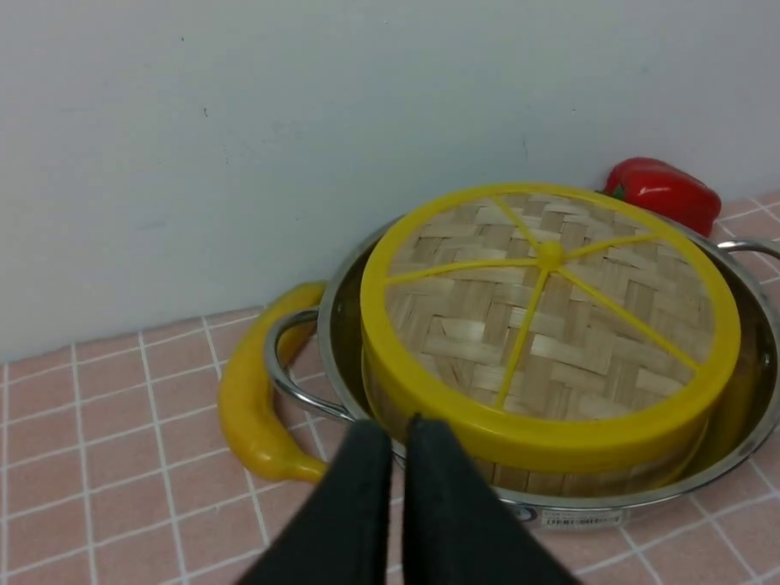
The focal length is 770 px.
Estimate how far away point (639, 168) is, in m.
0.584
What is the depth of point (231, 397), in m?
0.474
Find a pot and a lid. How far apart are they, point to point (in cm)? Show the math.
Pot: at (758, 392), depth ≈ 43.2 cm
Lid: at (551, 306), depth ≈ 41.8 cm
Gap across the image ≈ 12.6 cm
Depth gap = 43.2 − 41.8 = 1.4 cm
Straight-line distance = √(gap across the image² + depth gap²) = √(12.6² + 1.4²) = 12.7 cm
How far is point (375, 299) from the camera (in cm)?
44.3
